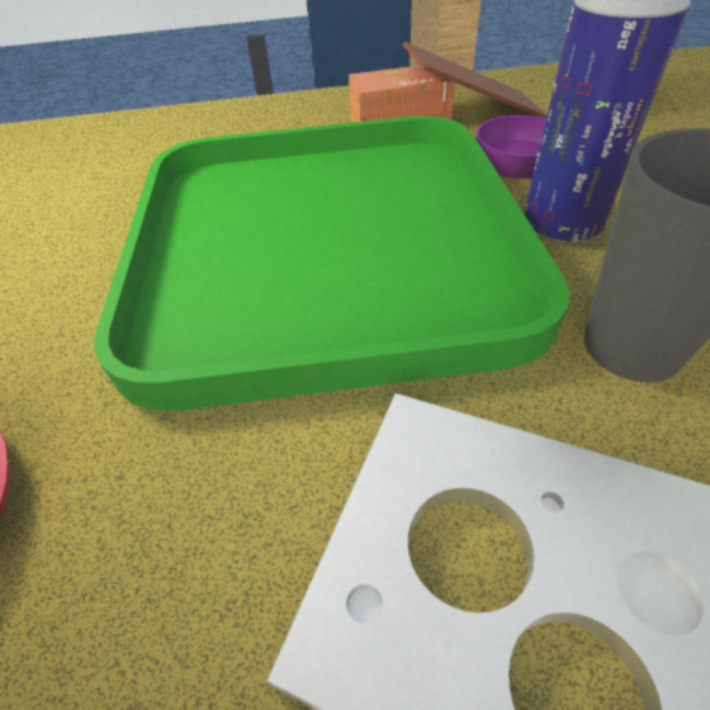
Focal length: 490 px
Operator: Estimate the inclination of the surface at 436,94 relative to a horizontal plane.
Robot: 90°
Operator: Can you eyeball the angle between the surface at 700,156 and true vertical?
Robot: 6°
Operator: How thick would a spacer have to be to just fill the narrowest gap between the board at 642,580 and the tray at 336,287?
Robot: 1.5 centimeters
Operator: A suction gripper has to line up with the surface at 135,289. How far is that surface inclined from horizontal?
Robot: 88°
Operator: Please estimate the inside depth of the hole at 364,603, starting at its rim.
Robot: 0.6 centimeters
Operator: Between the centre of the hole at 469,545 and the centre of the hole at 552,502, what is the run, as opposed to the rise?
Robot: 3.9 centimeters
